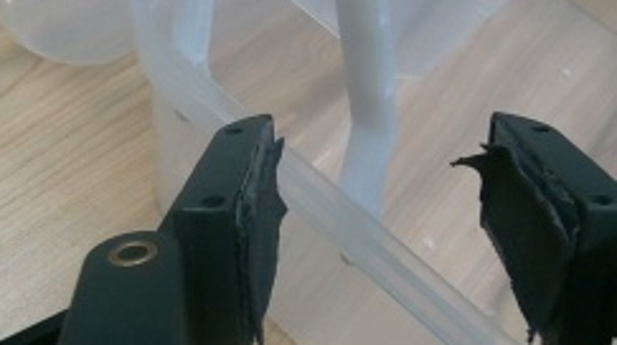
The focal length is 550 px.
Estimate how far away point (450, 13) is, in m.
0.109
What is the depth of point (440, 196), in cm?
26.4
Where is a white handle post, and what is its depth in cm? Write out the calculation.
Location: (364, 54)
Edges: (347, 81), (398, 79)
Size in pixels = √((398 - 347)² + (81 - 79)²) = 51 px
Actual size ≈ 1.1 cm
Depth = focal length × actual size / size in pixels = 550 × 1.1 / 51 = 11.9 cm
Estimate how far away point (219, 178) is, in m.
0.086
